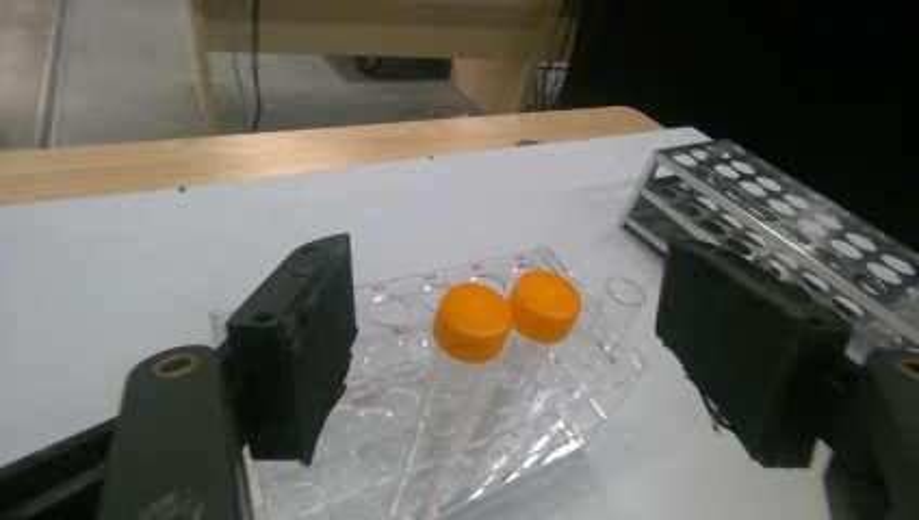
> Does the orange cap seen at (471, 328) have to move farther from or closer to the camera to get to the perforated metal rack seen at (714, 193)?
farther
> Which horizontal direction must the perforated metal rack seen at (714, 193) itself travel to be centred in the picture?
left
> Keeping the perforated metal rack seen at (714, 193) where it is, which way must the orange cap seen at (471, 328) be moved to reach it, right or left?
right
